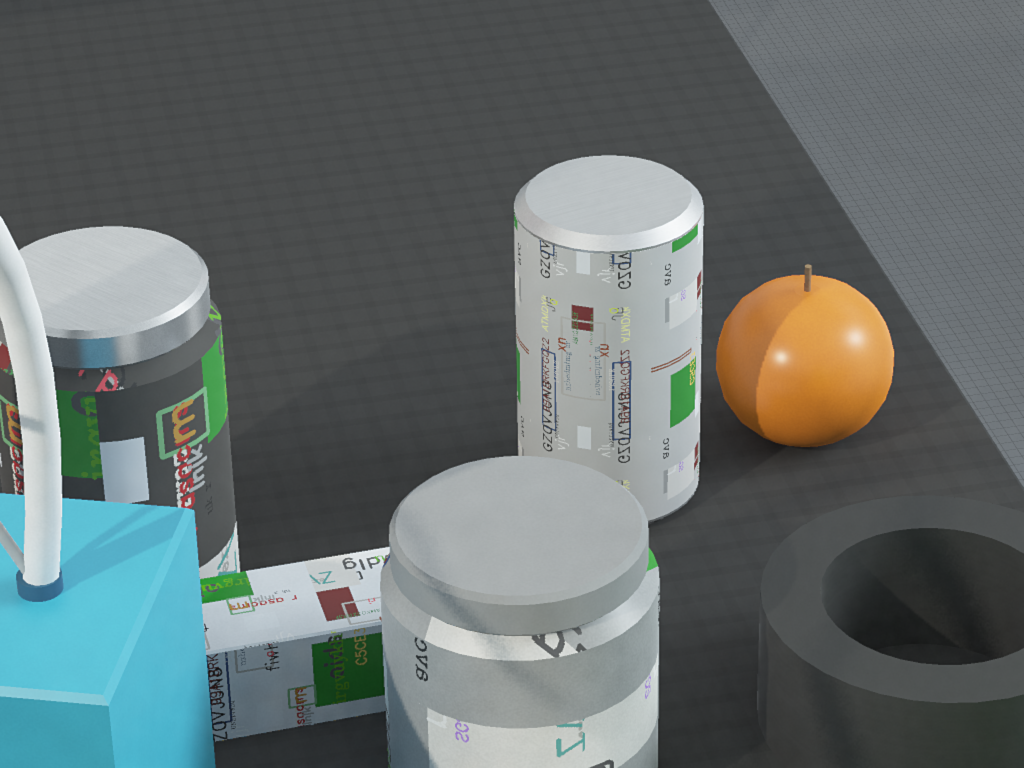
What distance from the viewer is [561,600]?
95.9 centimetres

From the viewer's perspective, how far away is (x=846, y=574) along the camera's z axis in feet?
3.515

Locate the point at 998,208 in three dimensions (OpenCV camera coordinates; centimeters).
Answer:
(48.5, -17.5, 321.1)

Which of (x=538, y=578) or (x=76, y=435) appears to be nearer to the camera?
(x=538, y=578)

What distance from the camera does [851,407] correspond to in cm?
117.7

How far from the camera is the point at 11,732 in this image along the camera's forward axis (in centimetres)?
88.6

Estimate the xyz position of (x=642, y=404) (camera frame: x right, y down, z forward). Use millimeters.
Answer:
(46, 7, 1130)

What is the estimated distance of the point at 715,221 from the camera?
135.4cm

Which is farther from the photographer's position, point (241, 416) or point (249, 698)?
point (241, 416)

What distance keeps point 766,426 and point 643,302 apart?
100mm

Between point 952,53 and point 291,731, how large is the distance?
8.361 ft

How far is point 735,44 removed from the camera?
1.497m

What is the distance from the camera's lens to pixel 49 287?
3.460 feet

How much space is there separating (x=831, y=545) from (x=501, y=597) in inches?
6.07

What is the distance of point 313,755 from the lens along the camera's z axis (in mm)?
1054

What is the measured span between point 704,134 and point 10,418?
0.457 metres

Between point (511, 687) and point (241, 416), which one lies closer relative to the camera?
point (511, 687)
